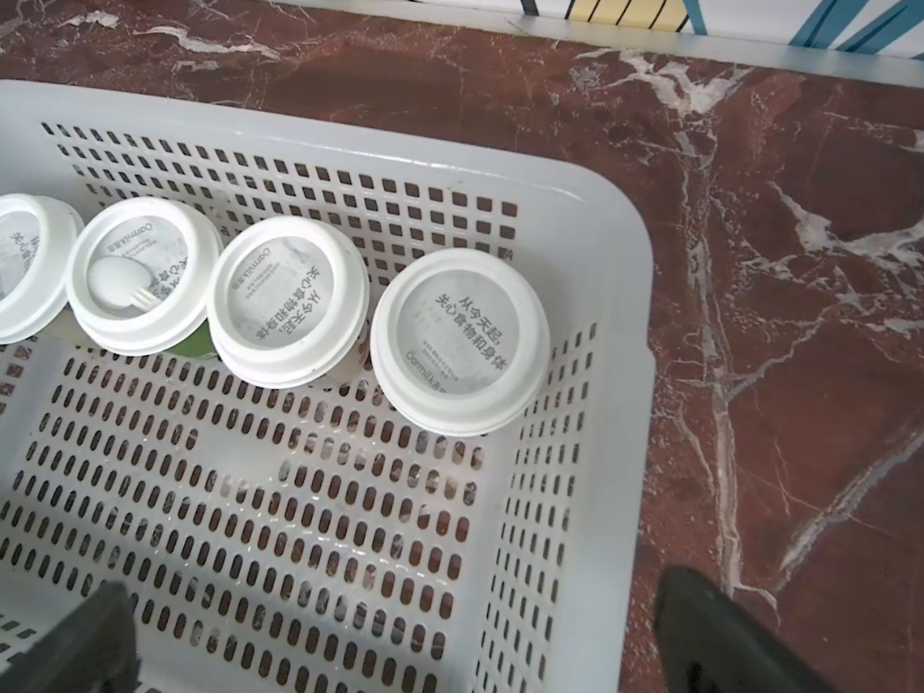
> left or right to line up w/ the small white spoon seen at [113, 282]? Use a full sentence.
Measured against the claw, the small white spoon seen at [113, 282] lies left.
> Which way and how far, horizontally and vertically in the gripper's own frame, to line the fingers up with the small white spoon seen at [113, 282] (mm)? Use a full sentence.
To center the small white spoon seen at [113, 282] on the tool axis, the gripper moves 132 mm left and 24 mm down.
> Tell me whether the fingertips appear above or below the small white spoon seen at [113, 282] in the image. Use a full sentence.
The fingertips appear below the small white spoon seen at [113, 282] in the image.
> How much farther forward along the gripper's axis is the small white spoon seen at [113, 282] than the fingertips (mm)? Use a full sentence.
Ignoring sideways offset, the small white spoon seen at [113, 282] is ahead of the fingertips along the gripper's pointing direction by 163 mm.
